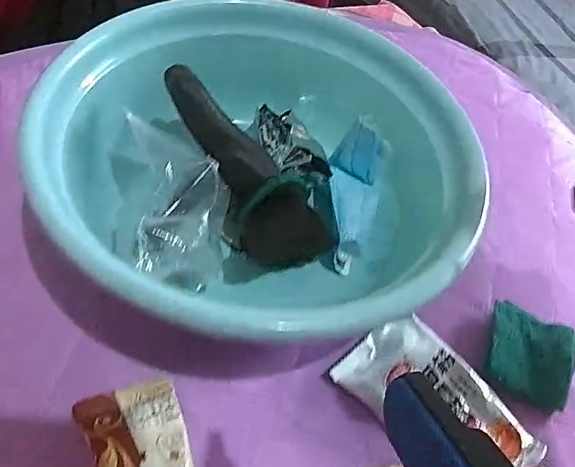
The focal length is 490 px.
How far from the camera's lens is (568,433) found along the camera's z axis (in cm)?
28.0

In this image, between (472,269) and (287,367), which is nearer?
(287,367)

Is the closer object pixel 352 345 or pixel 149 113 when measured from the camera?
pixel 352 345

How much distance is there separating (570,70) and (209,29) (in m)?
1.13

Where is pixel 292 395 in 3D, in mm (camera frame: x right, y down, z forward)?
(5, 92, 271)

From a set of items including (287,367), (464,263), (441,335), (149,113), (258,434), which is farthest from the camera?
(149,113)

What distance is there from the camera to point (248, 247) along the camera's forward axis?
295 mm

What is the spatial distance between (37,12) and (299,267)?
0.70 metres

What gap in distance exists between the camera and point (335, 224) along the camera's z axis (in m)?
0.31

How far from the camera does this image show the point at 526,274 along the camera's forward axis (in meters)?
0.35

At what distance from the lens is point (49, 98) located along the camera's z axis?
0.817 ft

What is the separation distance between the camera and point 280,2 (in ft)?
1.13

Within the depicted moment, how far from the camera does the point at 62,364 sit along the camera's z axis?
0.25m

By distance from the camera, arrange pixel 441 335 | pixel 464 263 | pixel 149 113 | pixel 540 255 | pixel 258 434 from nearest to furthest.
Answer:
pixel 464 263 → pixel 258 434 → pixel 441 335 → pixel 149 113 → pixel 540 255

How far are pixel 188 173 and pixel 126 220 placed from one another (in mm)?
45

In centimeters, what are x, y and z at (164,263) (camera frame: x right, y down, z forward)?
(-6.4, 1.6, 25.0)

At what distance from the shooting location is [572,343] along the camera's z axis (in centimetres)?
30.0

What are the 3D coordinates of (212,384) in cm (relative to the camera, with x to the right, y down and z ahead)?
(-4.0, 8.4, 26.5)

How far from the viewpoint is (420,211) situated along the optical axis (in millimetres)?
303

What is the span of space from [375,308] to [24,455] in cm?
19.2

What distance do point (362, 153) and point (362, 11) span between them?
35.4 centimetres

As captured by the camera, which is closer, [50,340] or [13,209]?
[50,340]

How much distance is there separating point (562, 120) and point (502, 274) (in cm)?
25.7
